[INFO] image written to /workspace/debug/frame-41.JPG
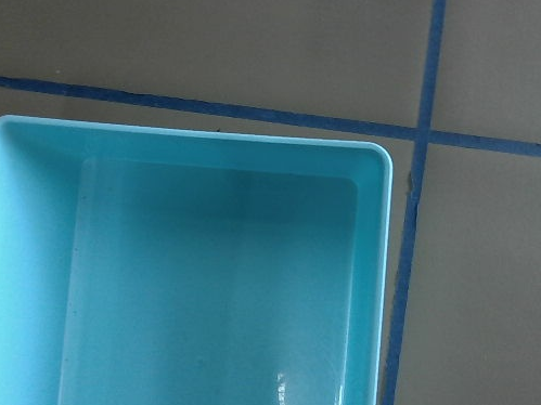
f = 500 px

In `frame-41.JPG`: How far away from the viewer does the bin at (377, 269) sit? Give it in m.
about 0.301 metres
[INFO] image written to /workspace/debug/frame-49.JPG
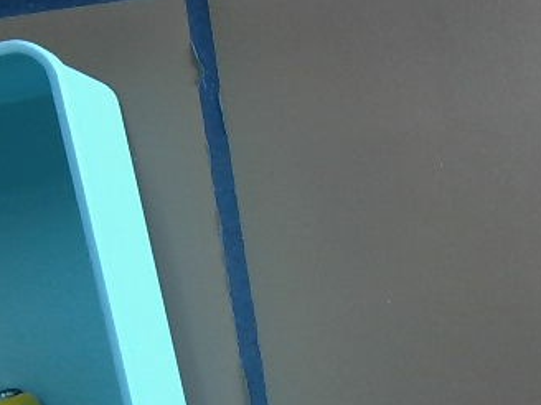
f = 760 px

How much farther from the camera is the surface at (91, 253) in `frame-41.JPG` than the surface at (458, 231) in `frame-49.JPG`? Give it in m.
0.056 metres
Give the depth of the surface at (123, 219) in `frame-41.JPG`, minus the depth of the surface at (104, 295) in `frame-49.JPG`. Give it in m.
0.147 metres
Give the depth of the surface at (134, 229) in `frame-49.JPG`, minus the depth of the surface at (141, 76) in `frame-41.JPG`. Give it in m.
-0.086 metres
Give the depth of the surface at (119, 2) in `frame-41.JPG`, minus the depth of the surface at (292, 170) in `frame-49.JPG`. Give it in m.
0.066 metres
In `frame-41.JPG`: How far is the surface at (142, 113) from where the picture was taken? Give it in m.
about 0.412 metres
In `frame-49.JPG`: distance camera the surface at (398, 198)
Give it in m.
about 0.353 metres
